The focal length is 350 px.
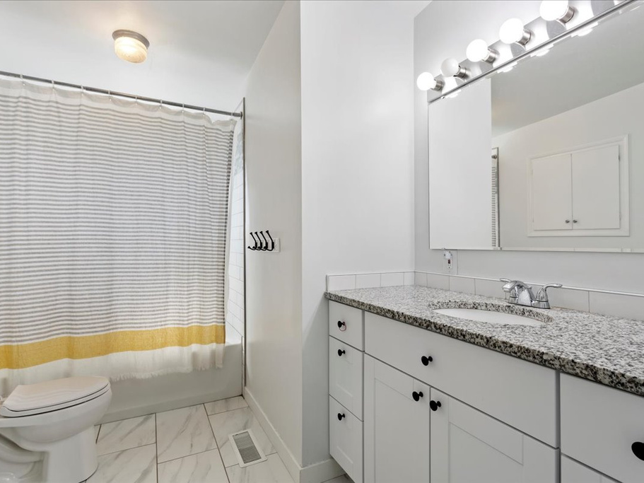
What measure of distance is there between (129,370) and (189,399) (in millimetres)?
457

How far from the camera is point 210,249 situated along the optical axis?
97.7 inches

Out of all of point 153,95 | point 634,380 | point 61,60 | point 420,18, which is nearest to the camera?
point 634,380

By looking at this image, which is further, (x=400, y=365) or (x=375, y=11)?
(x=375, y=11)

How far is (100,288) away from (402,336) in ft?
6.32

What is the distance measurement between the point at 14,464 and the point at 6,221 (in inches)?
48.6

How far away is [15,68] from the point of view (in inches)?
95.7

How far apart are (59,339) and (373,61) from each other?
2383mm

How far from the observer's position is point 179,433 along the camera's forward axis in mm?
2127

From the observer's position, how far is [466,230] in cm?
167

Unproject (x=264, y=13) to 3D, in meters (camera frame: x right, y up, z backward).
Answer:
(-0.31, 1.25, -1.94)

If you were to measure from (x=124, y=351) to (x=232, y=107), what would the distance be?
2.06 m

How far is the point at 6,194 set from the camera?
2030mm

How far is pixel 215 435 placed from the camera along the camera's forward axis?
2.09 metres

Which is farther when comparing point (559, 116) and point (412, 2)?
point (412, 2)

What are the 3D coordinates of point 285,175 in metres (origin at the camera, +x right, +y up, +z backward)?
(-0.18, 0.34, -1.83)

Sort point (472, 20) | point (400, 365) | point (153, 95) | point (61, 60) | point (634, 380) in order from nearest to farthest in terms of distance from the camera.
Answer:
point (634, 380), point (400, 365), point (472, 20), point (61, 60), point (153, 95)

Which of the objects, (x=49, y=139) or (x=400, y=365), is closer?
(x=400, y=365)

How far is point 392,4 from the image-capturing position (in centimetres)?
191

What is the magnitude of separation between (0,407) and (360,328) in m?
1.67

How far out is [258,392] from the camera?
7.57 ft

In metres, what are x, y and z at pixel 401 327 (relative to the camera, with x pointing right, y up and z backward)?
(0.28, -0.30, -1.22)

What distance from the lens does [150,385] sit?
2.40 m
